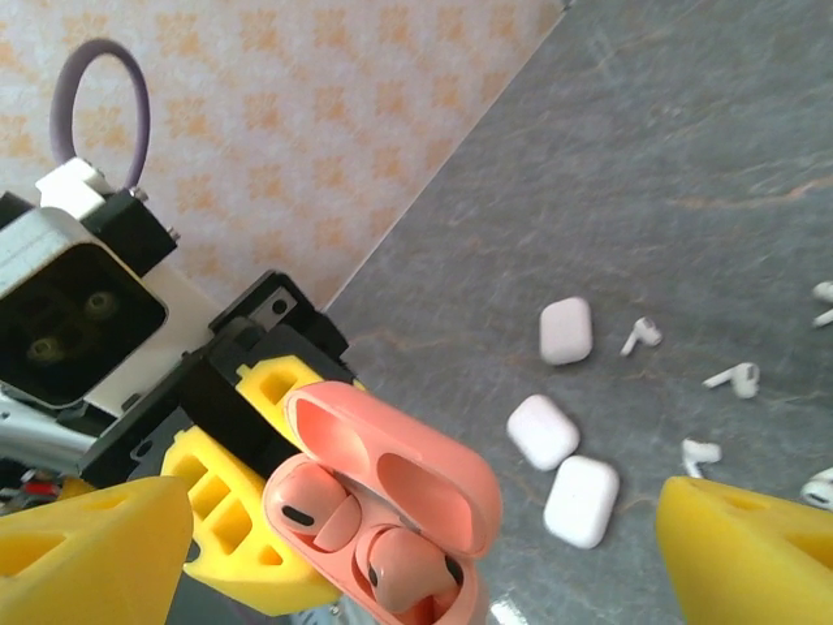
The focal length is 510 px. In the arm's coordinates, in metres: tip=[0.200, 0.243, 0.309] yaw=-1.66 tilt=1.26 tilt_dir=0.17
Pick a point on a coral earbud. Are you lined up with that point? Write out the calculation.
Coral earbud: at (406, 567)
Spot straight below the gripper: (465, 519)
Error right in the image ≈ -0.012 m
Error up in the image ≈ -0.008 m
Image right, in the arm's axes = (cos(yaw), sin(yaw)) = (cos(-1.66), sin(-1.66)) = (-0.089, -0.996)
Image up, in the arm's axes = (-sin(yaw), cos(yaw)) = (0.996, -0.089)
Move = error right × image right + error up × image up = -0.012 × (-0.089, -0.996) + (-0.008) × (0.996, -0.089) = (-0.007, 0.013) m
New position = tip + move = (0.200, 0.243) + (-0.007, 0.013) = (0.193, 0.256) m
Length of the move = √((-0.007)² + 0.013²) = 0.015 m
Lined up (within 0.02 m)? 0.015 < 0.02, so yes
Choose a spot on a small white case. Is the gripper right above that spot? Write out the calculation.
Small white case: at (539, 429)
Spot straight below the gripper: (465, 519)
Error right in the image ≈ -0.095 m (measured parallel to the ground, though from here the point appears right of the landing spot)
Error up in the image ≈ 0.157 m
Image right, in the arm's axes = (cos(yaw), sin(yaw)) = (cos(-1.66), sin(-1.66)) = (-0.089, -0.996)
Image up, in the arm's axes = (-sin(yaw), cos(yaw)) = (0.996, -0.089)
Move = error right × image right + error up × image up = -0.095 × (-0.089, -0.996) + 0.157 × (0.996, -0.089) = (0.165, 0.081) m
New position = tip + move = (0.200, 0.243) + (0.165, 0.081) = (0.365, 0.324) m
Length of the move = √(0.165² + 0.081²) = 0.184 m
Lined up (within 0.02 m)? 0.184 ≥ 0.02, so no
